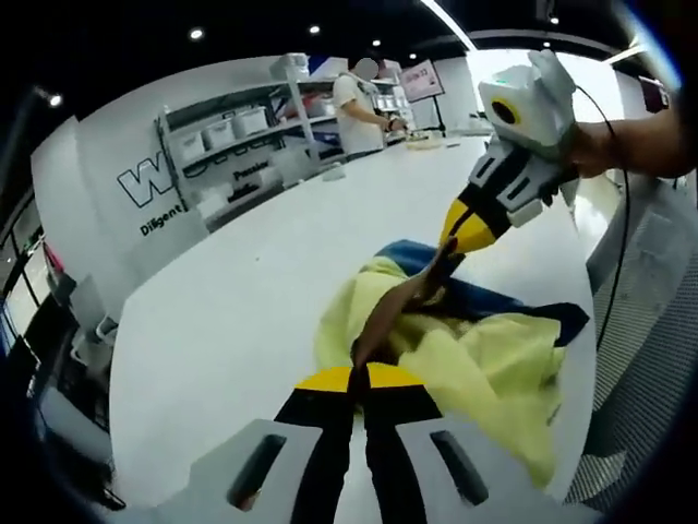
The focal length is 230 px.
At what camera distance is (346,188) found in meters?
0.805

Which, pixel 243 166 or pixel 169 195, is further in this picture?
pixel 243 166

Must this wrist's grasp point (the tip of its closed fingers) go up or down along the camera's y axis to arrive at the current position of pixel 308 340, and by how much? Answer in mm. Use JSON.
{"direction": "down", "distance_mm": 39}

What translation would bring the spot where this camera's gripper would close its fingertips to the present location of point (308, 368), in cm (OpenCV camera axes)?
(-4.4, 5.9, 9.2)

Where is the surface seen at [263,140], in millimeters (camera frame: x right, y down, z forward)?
(-1184, -1587, 2570)

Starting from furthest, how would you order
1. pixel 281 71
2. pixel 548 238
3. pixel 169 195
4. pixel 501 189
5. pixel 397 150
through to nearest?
1. pixel 281 71
2. pixel 169 195
3. pixel 397 150
4. pixel 548 238
5. pixel 501 189

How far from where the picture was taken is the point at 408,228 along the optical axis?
0.416 metres

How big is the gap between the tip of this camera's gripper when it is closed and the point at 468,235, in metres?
0.128

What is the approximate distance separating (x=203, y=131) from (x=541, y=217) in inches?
97.51

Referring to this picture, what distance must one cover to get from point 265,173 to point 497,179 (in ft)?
7.970

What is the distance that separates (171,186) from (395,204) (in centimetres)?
253.5

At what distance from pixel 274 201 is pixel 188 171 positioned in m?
1.866

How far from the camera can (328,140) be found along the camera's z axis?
330.5 centimetres

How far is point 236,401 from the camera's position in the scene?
19.2 centimetres

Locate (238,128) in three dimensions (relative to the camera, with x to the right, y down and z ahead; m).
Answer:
(-1.131, -1.304, 1.788)

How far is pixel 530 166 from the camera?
13.6cm

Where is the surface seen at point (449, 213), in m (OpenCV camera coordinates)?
(0.087, -0.044, 0.194)

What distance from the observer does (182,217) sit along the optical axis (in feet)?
2.857

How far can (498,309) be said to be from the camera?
0.644ft

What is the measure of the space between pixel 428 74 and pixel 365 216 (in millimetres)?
1949

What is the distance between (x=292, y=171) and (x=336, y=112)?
0.904m

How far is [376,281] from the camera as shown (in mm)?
216

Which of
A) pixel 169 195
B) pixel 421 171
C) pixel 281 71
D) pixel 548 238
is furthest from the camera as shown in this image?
pixel 281 71

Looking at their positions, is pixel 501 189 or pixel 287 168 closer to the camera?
pixel 501 189

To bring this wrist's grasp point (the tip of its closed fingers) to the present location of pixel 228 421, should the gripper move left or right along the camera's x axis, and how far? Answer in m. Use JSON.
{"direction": "left", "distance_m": 0.126}

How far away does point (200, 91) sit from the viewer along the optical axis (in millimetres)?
1739
